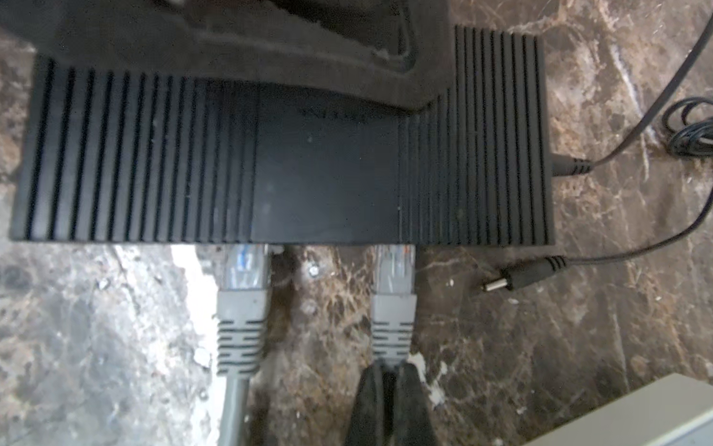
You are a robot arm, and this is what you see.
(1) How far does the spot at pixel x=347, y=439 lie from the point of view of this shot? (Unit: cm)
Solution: 7.1 cm from the camera.
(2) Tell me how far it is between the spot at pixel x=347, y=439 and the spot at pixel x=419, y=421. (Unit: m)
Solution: approx 0.016 m
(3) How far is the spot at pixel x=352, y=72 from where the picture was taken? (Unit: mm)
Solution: That's 74 mm.
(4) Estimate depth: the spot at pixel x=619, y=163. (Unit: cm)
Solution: Its depth is about 12.9 cm.
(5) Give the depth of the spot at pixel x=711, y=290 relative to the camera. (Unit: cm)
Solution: Roughly 13.1 cm.
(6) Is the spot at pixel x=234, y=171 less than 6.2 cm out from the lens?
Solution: no
